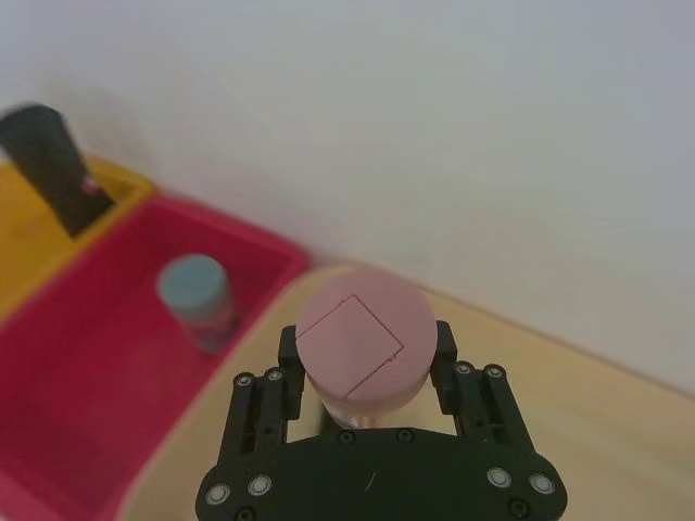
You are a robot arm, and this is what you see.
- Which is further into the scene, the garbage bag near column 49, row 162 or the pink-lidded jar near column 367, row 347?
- the garbage bag
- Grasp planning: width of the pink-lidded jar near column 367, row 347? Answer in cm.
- 5.1 cm
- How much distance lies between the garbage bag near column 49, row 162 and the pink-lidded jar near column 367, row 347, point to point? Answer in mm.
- 331 mm
